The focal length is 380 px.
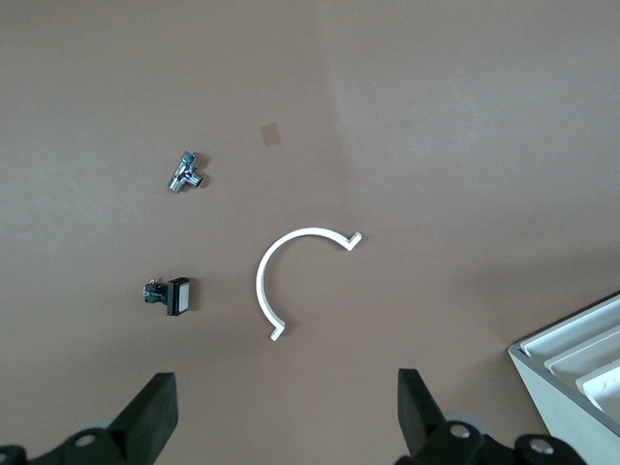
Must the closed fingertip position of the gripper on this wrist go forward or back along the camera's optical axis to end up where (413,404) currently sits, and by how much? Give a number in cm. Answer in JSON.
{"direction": "back", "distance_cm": 4.1}

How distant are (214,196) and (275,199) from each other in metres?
0.089

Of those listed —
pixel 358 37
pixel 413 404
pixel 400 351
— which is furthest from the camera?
pixel 400 351

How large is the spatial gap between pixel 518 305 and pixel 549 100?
301 mm

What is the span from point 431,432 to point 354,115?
481 mm

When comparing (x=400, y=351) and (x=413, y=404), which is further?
(x=400, y=351)

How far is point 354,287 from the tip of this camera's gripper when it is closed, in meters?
0.400

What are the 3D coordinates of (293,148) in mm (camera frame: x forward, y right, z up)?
(537, -29, 126)

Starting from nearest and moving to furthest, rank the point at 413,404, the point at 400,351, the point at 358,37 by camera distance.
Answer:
the point at 413,404 < the point at 358,37 < the point at 400,351

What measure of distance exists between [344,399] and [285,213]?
0.299 metres

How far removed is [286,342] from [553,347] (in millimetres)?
392

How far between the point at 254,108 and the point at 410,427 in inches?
19.11

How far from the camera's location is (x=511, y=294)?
558 mm

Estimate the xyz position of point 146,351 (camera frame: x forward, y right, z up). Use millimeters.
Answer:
(568, -253, -174)

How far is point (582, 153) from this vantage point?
53.7 centimetres

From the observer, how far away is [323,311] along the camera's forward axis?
561mm

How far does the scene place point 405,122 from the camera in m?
0.533

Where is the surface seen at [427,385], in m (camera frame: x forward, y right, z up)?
(0.573, 0.176, -0.227)

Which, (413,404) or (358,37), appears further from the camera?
(358,37)

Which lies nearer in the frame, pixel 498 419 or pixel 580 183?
pixel 580 183

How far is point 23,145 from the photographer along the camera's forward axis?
538mm

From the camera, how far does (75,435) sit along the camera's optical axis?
10.4 centimetres

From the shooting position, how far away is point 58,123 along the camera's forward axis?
53.4 cm

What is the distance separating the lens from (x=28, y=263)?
55.5 centimetres

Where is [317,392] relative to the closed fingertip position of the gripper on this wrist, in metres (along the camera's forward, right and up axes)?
(0.410, 0.017, -0.177)

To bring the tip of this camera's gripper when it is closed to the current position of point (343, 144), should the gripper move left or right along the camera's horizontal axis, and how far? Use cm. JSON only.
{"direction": "right", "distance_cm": 5.4}

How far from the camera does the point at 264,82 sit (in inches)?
20.79
